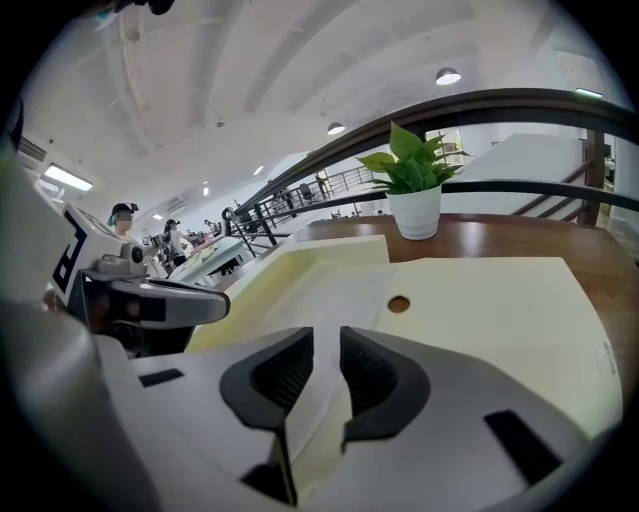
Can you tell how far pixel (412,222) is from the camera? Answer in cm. 25.0
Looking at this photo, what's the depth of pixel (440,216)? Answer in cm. 30.5
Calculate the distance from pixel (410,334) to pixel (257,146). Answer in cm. 475.1
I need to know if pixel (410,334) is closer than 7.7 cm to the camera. no
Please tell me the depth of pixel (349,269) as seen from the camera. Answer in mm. 262
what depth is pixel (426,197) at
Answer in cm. 20.8
